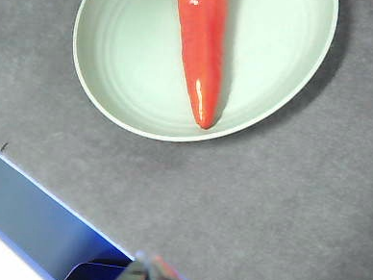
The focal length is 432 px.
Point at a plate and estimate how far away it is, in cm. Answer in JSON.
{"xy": [121, 61], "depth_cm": 35.7}
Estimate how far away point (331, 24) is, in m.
0.29
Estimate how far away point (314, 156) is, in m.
0.29
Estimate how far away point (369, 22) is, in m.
0.31
